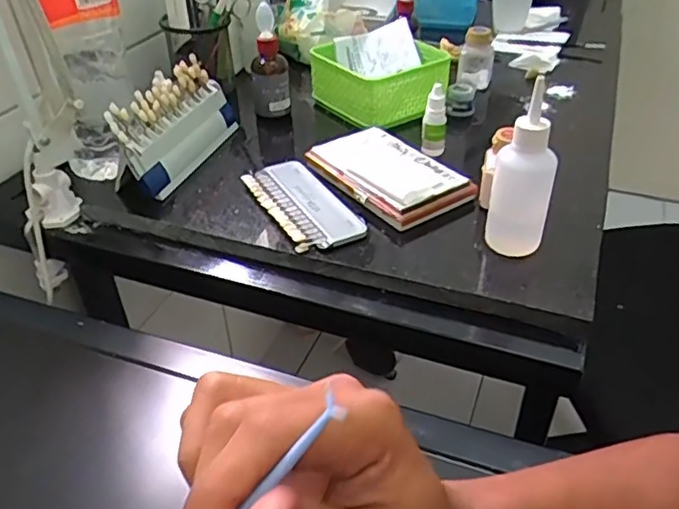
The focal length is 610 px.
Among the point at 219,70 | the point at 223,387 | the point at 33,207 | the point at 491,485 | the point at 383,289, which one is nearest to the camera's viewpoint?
the point at 223,387

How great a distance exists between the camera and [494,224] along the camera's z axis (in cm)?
50.4

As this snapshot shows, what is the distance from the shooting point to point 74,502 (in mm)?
513

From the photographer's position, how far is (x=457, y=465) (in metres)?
0.442

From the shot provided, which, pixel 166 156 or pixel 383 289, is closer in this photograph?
pixel 383 289

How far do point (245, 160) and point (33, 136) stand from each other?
367 millimetres

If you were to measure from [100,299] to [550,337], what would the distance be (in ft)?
1.982

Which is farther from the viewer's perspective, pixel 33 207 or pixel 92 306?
pixel 92 306

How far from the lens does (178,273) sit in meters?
0.550

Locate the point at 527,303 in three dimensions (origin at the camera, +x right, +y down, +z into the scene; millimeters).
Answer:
(146, 38, 471)

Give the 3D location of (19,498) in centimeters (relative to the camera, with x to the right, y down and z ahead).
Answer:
(-26.6, 20.3, 52.0)

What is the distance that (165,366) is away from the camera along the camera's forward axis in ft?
1.702

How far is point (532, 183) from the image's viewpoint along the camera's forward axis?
473 mm

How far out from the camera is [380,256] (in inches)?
20.38

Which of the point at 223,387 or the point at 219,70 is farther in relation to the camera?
the point at 219,70

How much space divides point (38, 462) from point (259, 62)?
470mm

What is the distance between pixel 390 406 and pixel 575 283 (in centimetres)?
31.3

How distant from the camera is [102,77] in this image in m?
0.642

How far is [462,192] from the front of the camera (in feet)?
1.889

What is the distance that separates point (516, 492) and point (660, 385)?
2.386 feet

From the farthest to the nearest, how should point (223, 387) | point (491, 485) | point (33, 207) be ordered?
point (33, 207), point (491, 485), point (223, 387)

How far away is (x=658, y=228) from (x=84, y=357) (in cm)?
102.9

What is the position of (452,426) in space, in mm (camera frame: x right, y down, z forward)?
(85, 130, 459)
